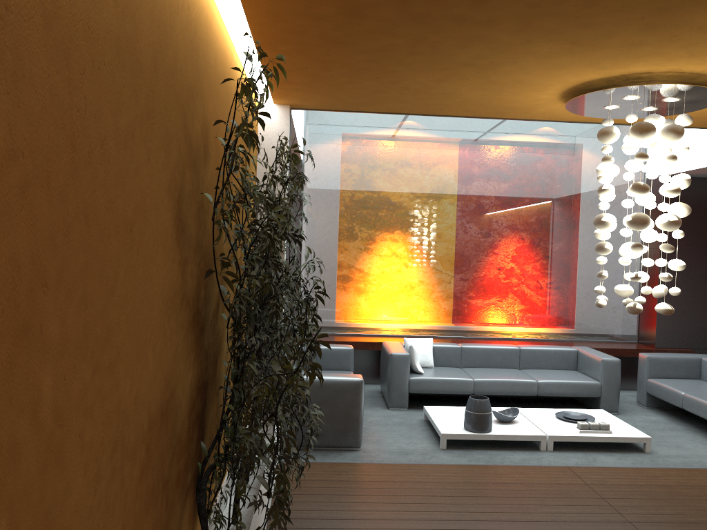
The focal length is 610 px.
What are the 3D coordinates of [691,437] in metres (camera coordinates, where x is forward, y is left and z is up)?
(6.36, -3.51, -1.80)

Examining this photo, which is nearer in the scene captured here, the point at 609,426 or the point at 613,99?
the point at 613,99

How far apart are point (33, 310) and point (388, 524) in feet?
11.3

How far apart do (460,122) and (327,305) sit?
10.6 feet

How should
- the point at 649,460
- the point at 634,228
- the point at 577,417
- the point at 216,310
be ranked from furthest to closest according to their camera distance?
the point at 577,417 > the point at 649,460 > the point at 634,228 > the point at 216,310

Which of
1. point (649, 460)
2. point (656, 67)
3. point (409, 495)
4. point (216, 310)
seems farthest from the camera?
point (649, 460)

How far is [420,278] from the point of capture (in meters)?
8.80

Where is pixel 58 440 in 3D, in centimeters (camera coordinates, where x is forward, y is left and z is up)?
(130, 63, -37)

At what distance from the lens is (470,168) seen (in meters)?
8.80

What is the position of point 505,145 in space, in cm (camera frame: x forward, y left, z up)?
(881, -219, 171)

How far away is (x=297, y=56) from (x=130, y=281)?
239cm

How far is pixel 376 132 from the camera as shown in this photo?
28.6ft

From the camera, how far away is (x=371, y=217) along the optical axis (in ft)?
28.7

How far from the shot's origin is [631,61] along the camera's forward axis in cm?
360

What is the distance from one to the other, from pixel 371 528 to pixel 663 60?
3.40 meters

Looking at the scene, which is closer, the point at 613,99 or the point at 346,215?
the point at 613,99

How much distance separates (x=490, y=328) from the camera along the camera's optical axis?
29.1 ft

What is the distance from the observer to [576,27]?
3.09 m

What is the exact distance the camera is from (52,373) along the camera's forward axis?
1.26 metres

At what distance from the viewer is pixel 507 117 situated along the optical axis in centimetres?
519

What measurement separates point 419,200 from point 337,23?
18.7 feet

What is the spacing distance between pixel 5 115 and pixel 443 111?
14.3 ft

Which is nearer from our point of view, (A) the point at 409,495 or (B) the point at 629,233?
(B) the point at 629,233
